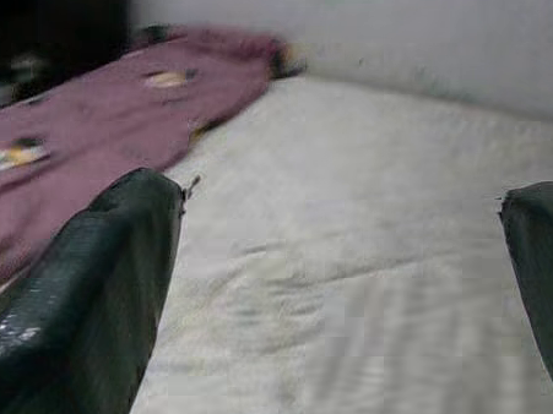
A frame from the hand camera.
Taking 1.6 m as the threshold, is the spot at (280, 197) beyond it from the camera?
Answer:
No.
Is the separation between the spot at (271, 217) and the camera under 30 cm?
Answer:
No.
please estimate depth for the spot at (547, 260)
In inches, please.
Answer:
3.3 in, roughly.
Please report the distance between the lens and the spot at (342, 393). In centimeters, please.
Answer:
It's about 56.5 cm away.
